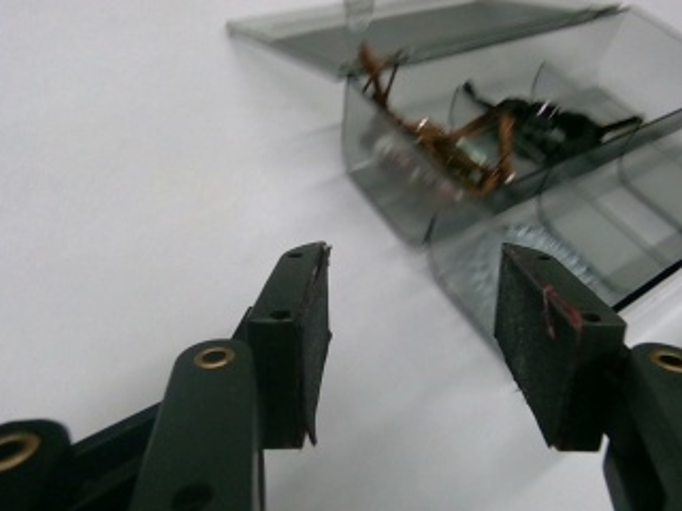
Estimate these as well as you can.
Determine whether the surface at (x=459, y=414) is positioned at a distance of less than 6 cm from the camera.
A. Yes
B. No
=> B
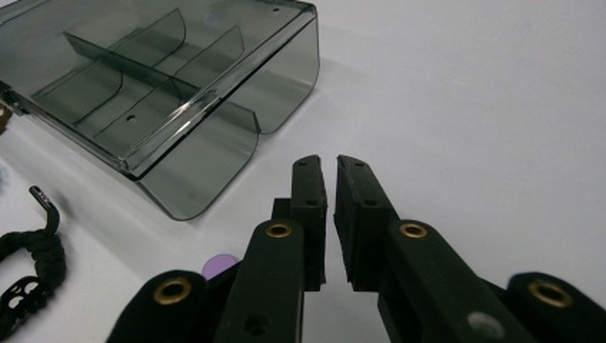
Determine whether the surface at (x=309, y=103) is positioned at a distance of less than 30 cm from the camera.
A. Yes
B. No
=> A
